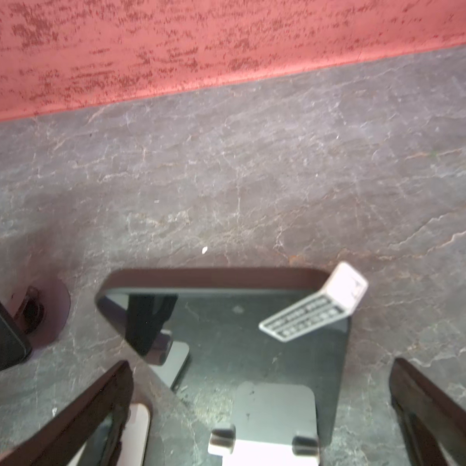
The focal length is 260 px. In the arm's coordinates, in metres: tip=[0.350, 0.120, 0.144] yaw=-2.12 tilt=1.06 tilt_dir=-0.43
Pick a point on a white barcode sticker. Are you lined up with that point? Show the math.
White barcode sticker: at (316, 311)
Where the gripper would land if lowered straight down: (290, 393)
Gap right in the picture ~ 0.024 m
Gap up in the picture ~ 0.009 m
Picture right, in the arm's axes = (cos(yaw), sin(yaw)) = (cos(-2.12), sin(-2.12)) = (-0.522, -0.853)
Picture up, in the arm's axes = (-sin(yaw), cos(yaw)) = (0.853, -0.522)
Move = gap right * picture right + gap up * picture up = 0.024 * (-0.522, -0.853) + 0.009 * (0.853, -0.522) = (-0.005, -0.025) m
New position = tip + move = (0.350, 0.120) + (-0.005, -0.025) = (0.345, 0.095) m
Distance to move = sqrt((-0.005)**2 + (-0.025)**2) = 0.025 m
Lined up (within 0.02 m)? 0.025 >= 0.02, so no
